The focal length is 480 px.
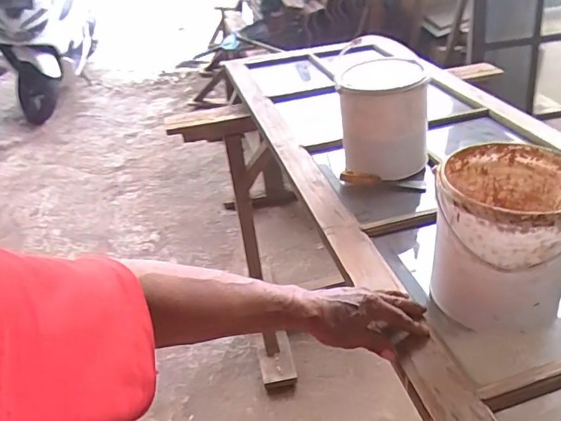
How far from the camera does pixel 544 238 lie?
0.518 m

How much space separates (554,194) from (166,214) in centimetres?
207.2

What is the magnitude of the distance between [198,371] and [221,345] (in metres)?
0.121

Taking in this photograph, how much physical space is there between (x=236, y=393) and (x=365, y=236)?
100.5 cm

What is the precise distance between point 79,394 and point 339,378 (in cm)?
137.4

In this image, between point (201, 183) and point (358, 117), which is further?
point (201, 183)

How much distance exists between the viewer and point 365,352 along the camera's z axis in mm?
1591

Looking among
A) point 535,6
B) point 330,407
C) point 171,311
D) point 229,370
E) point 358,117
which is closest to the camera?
point 171,311

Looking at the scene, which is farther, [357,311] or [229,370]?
[229,370]

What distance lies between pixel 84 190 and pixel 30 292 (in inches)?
103.67

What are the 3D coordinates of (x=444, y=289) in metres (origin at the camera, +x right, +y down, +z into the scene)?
(0.221, 0.107, 0.631)

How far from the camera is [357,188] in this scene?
94.5cm

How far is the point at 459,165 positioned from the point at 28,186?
2.574 m

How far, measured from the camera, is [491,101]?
1.296 m

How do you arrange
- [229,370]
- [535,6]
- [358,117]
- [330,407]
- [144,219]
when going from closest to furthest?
[358,117]
[330,407]
[229,370]
[535,6]
[144,219]

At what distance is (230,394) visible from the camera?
156.7 cm

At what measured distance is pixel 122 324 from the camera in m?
0.365

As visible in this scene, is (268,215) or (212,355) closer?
(212,355)

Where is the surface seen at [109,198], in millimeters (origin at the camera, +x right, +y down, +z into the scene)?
(-919, -65, 2616)

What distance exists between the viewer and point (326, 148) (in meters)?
1.056

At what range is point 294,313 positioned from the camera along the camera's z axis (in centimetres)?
53.3

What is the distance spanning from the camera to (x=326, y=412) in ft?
4.821

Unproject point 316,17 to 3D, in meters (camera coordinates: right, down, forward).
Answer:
(0.210, -1.124, 2.771)
